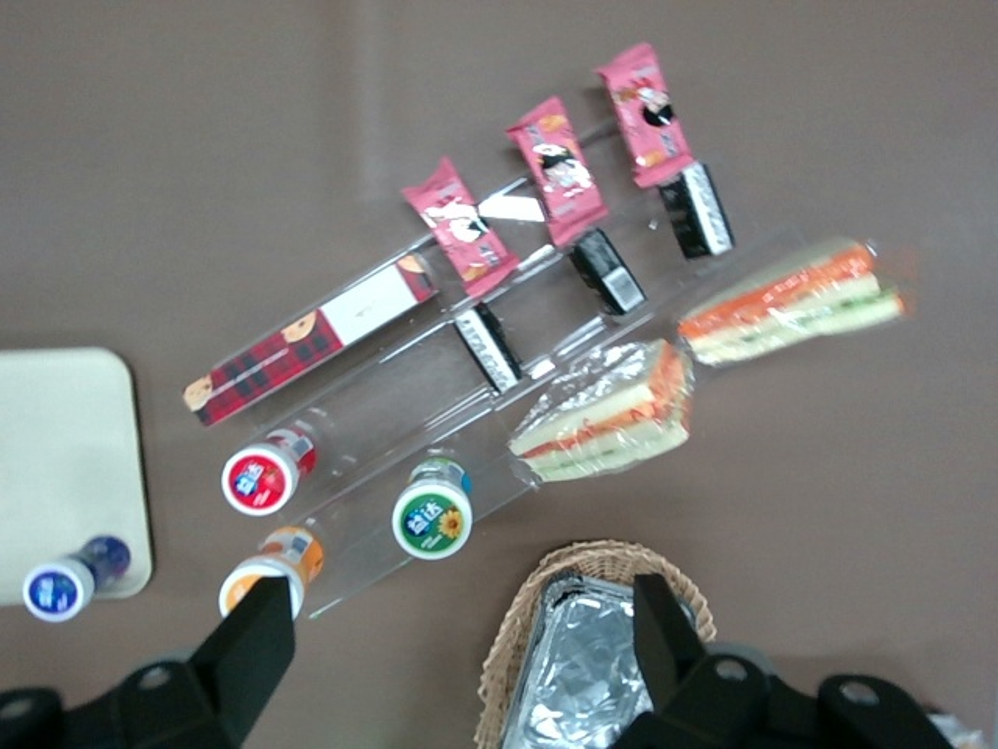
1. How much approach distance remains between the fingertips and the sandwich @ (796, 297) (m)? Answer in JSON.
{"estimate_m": 0.28}
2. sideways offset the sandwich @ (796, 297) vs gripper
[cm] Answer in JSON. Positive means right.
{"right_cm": 21}
